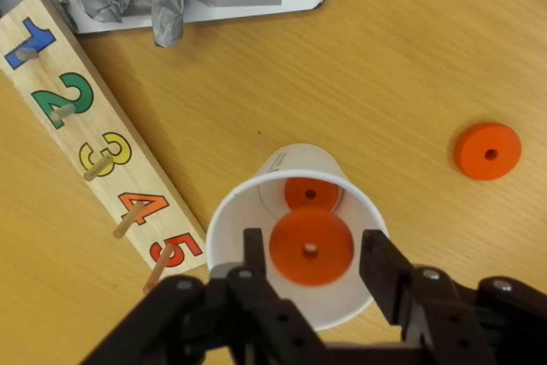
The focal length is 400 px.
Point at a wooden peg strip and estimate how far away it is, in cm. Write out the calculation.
Position in the image: (94, 131)
Edge pixels: (70, 161), (130, 120)
Size in the image = sqrt((130 - 70)^2 + (161 - 120)^2) = 73 px
Physical size ≈ 5.3 cm
Depth = focal length * physical size / size in the image = 400 * 5.3 / 73 = 29.0 cm
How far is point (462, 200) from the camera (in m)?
0.277
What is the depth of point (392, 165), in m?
0.275
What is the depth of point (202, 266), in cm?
32.1
